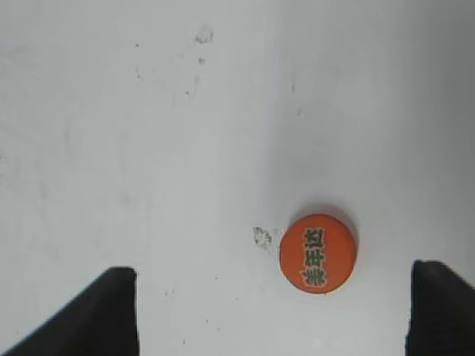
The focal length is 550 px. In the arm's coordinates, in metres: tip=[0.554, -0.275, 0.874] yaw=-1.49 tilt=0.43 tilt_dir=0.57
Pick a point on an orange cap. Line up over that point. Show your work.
Orange cap: at (318, 248)
Going straight down, the gripper lands at: (317, 248)
Offset right in the image ≈ 0.000 m
Offset up in the image ≈ 0.000 m
Image right, in the arm's axes = (cos(yaw), sin(yaw)) = (cos(-1.49), sin(-1.49)) = (0.081, -0.997)
Image up, in the arm's axes = (-sin(yaw), cos(yaw)) = (0.997, 0.081)
Move = offset right * image right + offset up * image up = 0.000 * (0.081, -0.997) + 0.000 * (0.997, 0.081) = (0.000, 0.000) m
Target = tip + move = (0.554, -0.275) + (0.000, 0.000) = (0.554, -0.275) m
Distance to move = sqrt(0.000^2 + 0.000^2) = 0.000 m
Already lined up (within 0.02 m)? 0.000 < 0.02, so yes
